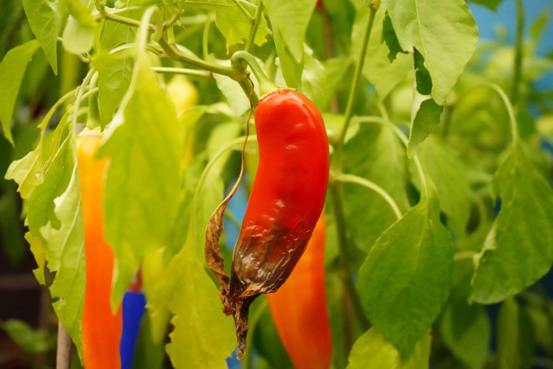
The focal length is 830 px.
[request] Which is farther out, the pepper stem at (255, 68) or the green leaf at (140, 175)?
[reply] The pepper stem.
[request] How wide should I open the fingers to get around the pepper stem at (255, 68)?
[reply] 0.6 centimetres.
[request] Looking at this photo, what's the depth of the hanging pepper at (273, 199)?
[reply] 32.1 centimetres.
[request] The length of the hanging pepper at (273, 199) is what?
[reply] 10.6 centimetres.
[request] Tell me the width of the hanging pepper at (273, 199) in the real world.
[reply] 3.5 centimetres.
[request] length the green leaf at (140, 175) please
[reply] 8.2 centimetres.
